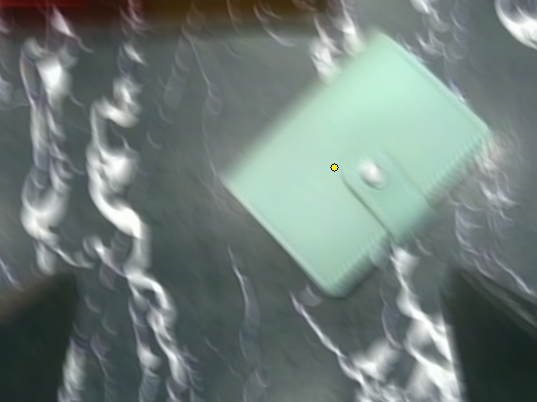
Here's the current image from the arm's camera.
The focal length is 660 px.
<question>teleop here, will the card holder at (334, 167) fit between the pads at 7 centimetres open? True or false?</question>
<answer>false</answer>
